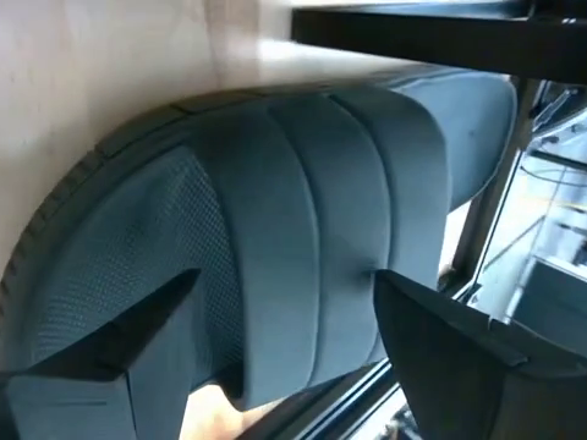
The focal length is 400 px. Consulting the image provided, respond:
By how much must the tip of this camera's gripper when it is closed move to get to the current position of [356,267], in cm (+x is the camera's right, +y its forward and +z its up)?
(1.6, 0.7, 0.4)

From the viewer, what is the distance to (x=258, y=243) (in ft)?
0.33

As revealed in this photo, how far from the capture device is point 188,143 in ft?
0.32

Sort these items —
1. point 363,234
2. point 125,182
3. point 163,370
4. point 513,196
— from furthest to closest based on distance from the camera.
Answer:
point 513,196, point 363,234, point 125,182, point 163,370

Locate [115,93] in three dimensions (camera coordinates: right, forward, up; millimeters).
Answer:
(-47, 101, 33)

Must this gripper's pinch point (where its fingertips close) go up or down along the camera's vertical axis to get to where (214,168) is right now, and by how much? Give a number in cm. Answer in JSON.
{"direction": "up", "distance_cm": 3.1}

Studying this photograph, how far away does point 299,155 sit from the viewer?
0.10 m

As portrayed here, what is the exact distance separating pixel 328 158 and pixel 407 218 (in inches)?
1.27

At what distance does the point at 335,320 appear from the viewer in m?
0.12

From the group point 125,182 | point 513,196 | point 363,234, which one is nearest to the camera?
point 125,182

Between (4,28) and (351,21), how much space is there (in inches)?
3.50

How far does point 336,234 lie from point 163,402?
61 mm

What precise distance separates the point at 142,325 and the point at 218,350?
0.172 ft

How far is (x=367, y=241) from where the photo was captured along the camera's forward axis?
4.57 inches

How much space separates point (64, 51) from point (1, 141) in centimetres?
2.6

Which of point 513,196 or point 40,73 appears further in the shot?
point 513,196

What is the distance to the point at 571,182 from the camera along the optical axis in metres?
3.43

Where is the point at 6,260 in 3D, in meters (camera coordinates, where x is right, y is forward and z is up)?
(-0.076, 0.099, -0.011)

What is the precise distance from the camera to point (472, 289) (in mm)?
360

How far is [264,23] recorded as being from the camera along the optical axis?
12.4cm

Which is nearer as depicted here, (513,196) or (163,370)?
(163,370)

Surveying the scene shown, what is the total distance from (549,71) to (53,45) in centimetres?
11.2

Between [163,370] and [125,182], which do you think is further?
[125,182]

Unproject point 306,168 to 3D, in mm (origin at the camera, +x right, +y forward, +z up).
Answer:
(3, 104, 13)

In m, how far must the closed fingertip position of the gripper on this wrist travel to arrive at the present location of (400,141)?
0.05

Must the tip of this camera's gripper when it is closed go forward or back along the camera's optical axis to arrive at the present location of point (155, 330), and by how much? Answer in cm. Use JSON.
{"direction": "back", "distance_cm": 4.3}

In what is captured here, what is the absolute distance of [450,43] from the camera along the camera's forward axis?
0.337 ft
